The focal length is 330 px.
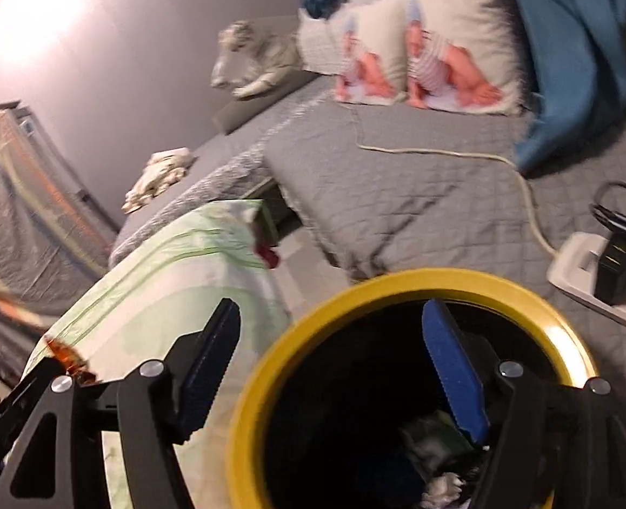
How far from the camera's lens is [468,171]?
0.519 metres

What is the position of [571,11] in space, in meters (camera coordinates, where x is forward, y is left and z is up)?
(0.343, -0.476, 0.433)

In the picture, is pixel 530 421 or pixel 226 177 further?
pixel 226 177

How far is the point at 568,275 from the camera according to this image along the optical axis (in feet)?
0.866

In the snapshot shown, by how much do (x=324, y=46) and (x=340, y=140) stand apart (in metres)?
1.075

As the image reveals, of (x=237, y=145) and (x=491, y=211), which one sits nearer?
(x=491, y=211)

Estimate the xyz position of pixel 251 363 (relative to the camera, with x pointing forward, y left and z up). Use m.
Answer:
(0.352, 0.068, -0.122)

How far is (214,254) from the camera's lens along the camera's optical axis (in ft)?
1.749

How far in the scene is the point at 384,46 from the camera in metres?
0.876

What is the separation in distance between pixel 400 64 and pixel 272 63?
126.3cm

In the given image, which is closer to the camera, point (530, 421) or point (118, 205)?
point (530, 421)

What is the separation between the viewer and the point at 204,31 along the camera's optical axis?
1802 millimetres

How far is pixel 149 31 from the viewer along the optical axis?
5.511ft

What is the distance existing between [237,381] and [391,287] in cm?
18.2

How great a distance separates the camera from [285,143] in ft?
3.680

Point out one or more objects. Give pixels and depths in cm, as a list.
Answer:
- yellow-rimmed bin [252,411]: 25.7 cm

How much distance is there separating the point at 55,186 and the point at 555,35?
2.373m

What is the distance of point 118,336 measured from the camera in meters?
0.449
